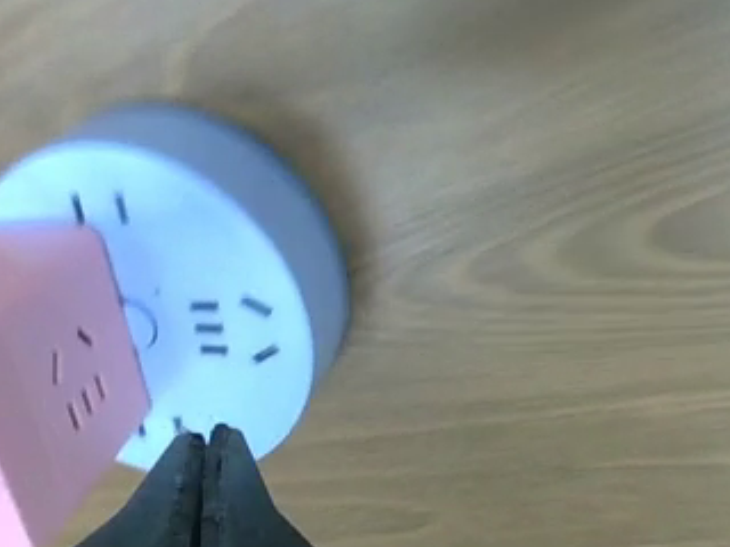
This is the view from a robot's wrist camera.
1. Give me the depth of the spot at pixel x=678, y=472.
244 mm
2. Tell me how far into the scene the spot at pixel x=619, y=349 sits, measured from the camera.
232 mm
3. is the spot at pixel x=523, y=240 behind the spot at pixel x=99, y=500 depth-wise
nope
4. Is the spot at pixel x=306, y=94 farther from the camera than the spot at pixel x=477, y=493, or is it the other way around?
the spot at pixel x=477, y=493
5. Along the viewing direction, how far away is the spot at pixel x=443, y=301?
239 mm
